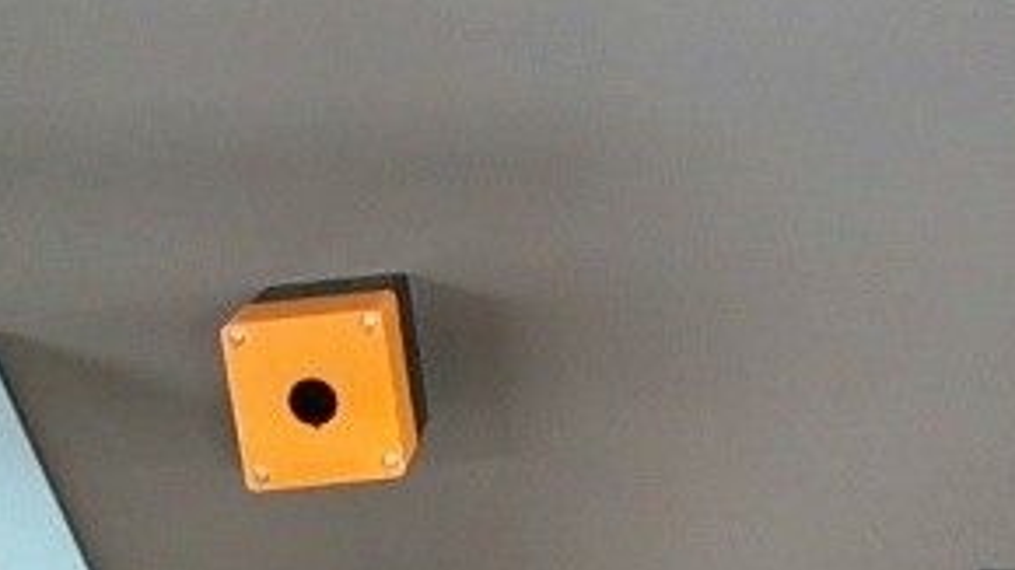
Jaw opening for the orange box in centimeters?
About 8.2 cm.
